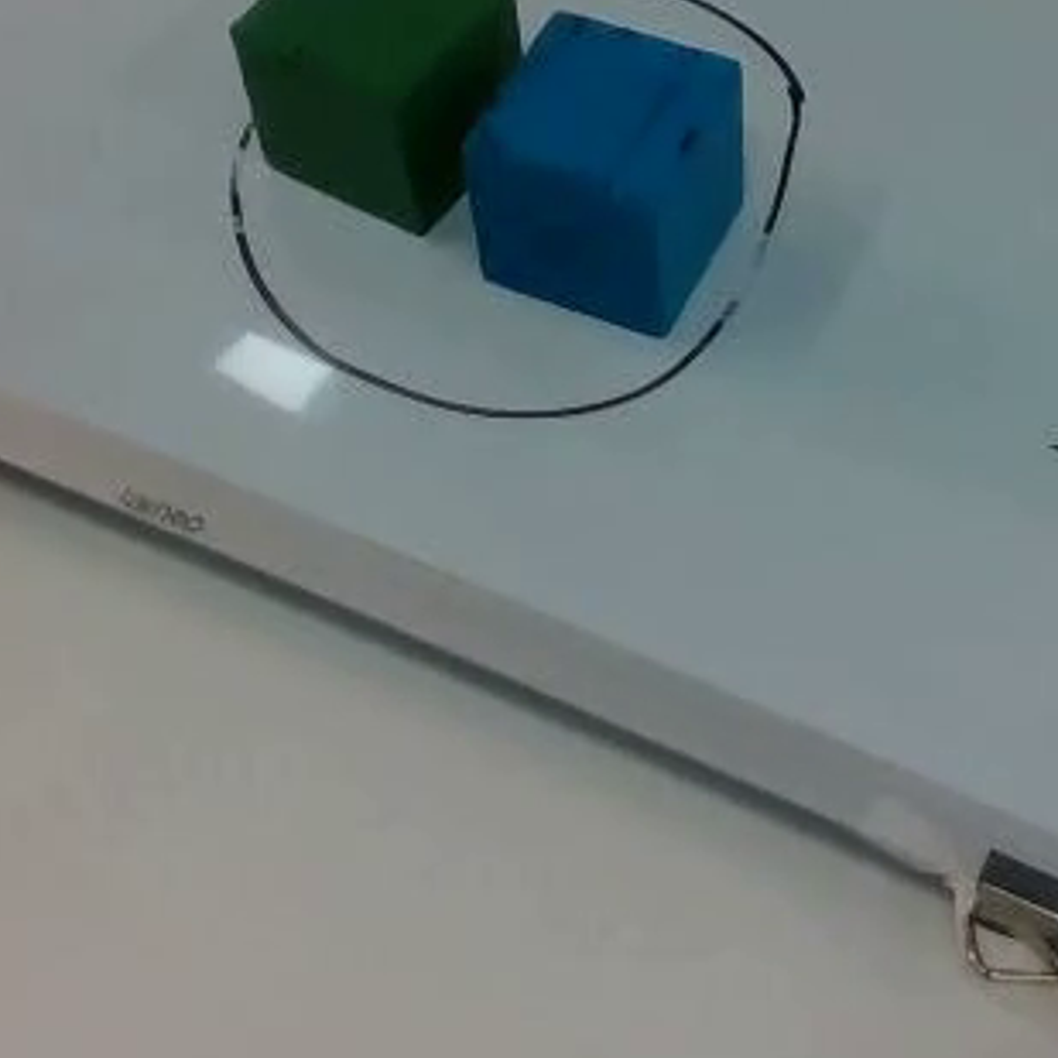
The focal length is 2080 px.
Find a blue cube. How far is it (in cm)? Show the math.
Location: (600, 166)
Opposite edges: (559, 307), (650, 34)
Size in pixels = √((650 - 559)² + (307 - 34)²) = 288 px
Real size ≈ 6.8 cm
Depth = focal length · real size / size in pixels = 2080 · 6.8 / 288 = 49.1 cm
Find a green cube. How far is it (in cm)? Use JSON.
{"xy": [371, 70], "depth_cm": 49.0}
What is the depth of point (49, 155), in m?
0.545
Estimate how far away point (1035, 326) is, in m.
0.499
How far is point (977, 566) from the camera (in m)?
0.454
